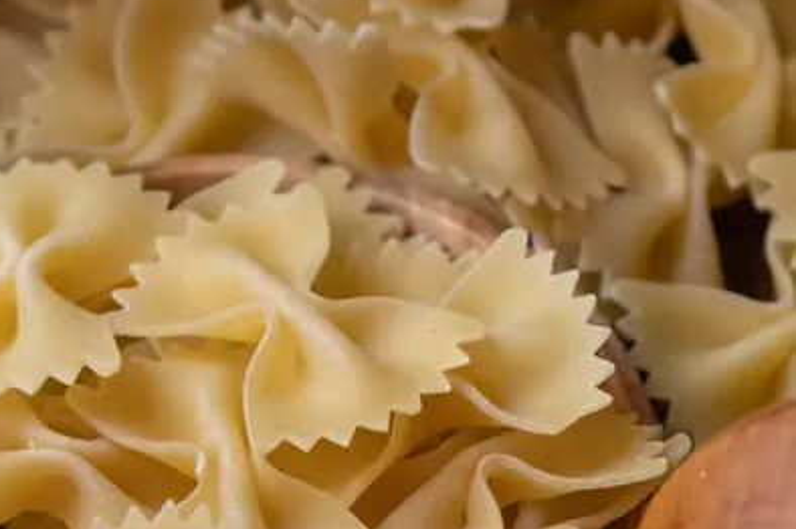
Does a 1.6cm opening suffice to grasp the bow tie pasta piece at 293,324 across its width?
no
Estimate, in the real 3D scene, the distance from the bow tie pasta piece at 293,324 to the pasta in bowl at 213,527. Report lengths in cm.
2.8cm
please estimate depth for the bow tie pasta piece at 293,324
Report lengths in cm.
32.2cm
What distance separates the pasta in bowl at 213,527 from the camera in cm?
30.8cm
